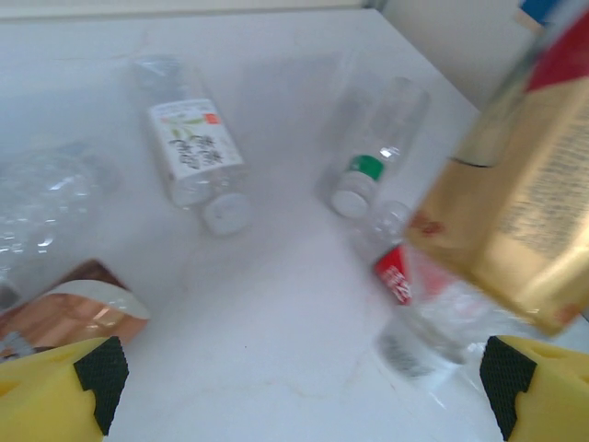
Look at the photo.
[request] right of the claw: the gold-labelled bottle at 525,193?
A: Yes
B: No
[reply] A
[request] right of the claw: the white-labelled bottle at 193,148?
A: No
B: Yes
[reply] A
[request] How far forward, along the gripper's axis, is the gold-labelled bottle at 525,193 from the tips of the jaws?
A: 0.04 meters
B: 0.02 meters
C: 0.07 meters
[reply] A
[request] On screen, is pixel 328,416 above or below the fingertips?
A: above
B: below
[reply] B
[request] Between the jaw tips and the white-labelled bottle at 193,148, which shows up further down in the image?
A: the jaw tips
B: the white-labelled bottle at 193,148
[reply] A
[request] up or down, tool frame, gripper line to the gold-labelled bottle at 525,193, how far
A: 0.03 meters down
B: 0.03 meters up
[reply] B
